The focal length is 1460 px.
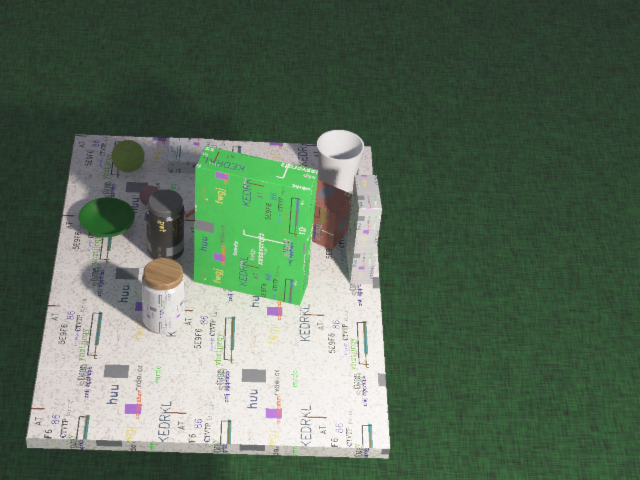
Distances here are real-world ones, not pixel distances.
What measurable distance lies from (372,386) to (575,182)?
188.7 centimetres

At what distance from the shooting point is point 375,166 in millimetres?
4218

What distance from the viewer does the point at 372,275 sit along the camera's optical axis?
2663 millimetres

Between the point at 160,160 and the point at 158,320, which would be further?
the point at 160,160

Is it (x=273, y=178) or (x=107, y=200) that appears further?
(x=107, y=200)

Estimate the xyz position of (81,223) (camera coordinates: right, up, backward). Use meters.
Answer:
(-0.441, 0.031, -2.708)

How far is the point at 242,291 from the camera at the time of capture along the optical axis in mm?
2639

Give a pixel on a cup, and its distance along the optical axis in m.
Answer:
[339,158], 2.873 m

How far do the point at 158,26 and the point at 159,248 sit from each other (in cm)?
210.8

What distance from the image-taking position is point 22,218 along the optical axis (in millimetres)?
3963

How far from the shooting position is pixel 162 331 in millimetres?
2549

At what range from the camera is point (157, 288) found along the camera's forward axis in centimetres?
247.9

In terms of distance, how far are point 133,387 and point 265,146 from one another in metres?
0.676

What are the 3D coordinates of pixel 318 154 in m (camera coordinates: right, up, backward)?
(-0.003, 0.164, -2.805)

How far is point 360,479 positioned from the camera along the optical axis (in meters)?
3.411

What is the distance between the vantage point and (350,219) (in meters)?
2.669

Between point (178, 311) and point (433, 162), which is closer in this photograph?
point (178, 311)

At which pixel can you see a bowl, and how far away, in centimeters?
[106, 217], 275.4 centimeters

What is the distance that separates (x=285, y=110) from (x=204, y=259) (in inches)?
71.62
